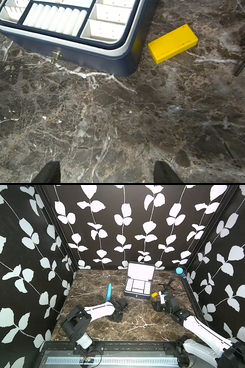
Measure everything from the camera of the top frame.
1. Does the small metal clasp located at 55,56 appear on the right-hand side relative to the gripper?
No.
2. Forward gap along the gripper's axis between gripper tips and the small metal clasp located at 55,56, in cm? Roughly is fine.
Approx. 17 centimetres.
